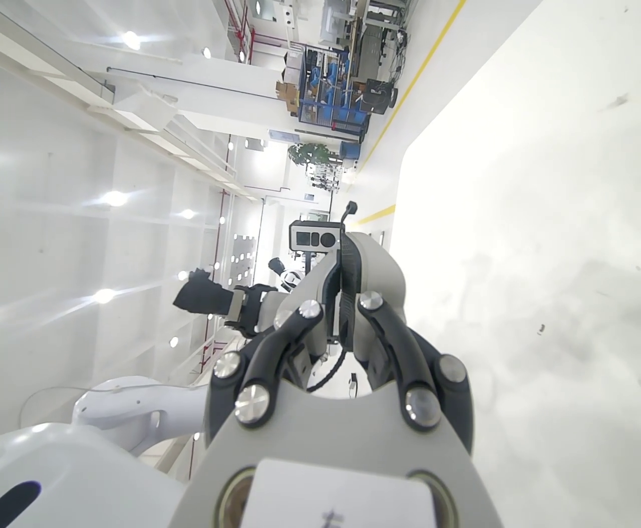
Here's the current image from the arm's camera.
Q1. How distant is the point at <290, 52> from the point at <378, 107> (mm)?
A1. Best guess: 2374 mm.

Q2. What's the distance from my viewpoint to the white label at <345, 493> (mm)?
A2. Maybe 43 mm.

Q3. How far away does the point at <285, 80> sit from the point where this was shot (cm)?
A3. The point at <285, 80> sits about 427.0 cm away.

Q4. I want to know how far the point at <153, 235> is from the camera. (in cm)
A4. The point at <153, 235> sits about 497.6 cm away.

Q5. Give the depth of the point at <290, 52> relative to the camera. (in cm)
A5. 424.4 cm.

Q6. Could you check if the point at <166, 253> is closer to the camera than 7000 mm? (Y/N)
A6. Y

